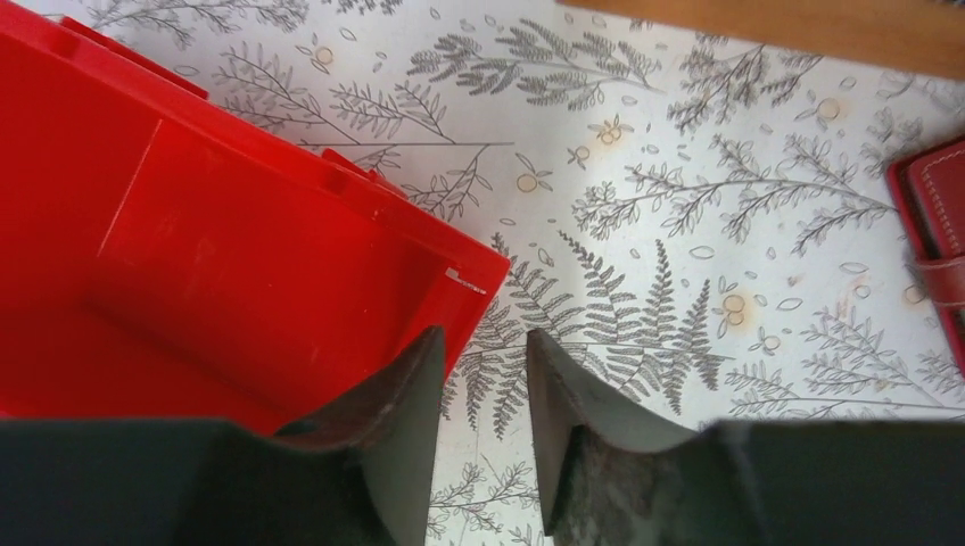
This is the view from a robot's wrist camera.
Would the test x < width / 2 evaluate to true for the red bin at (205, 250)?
yes
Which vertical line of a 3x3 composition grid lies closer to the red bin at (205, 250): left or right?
left
